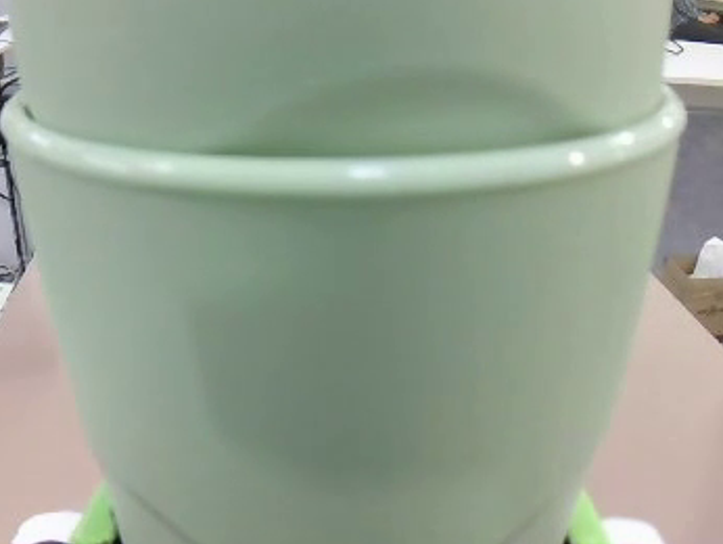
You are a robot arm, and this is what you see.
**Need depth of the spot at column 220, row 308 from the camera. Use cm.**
6.0 cm

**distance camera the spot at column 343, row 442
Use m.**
0.066 m

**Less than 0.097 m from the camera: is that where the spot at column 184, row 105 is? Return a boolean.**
true

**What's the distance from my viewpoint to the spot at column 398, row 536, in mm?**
73 mm

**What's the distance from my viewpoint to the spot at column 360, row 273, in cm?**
5.7 cm

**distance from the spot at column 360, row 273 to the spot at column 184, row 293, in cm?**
1.5 cm

